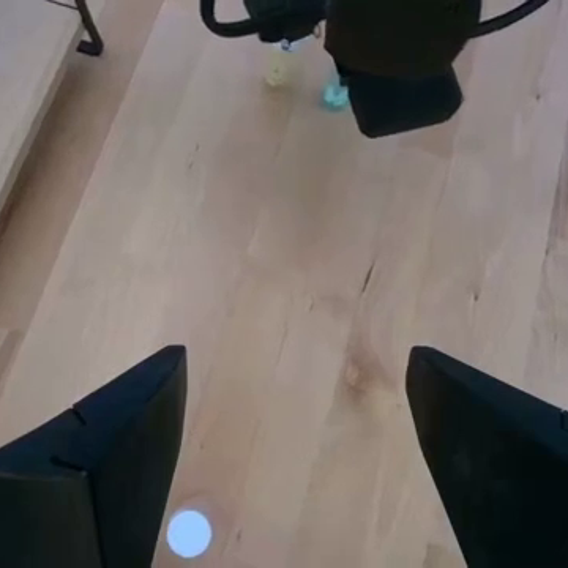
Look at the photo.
### Moving forward 30 cm along where it's aimed, does the hand stay short of the white-capped bottle at pixel (190, 534)?
No.

### Which way should you move, and how far in each direction, so you point directly at the white-capped bottle at pixel (190, 534)? Report lengths in cm.
4.6 left and 18.6 down

